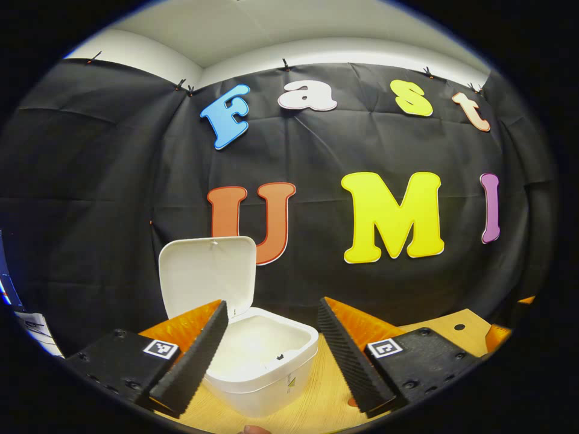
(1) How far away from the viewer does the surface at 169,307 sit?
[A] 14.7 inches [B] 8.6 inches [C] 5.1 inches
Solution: B
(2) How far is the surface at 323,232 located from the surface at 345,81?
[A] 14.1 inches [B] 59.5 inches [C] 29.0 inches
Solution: C
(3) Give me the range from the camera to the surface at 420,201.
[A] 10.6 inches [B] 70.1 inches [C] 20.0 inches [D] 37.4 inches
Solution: C
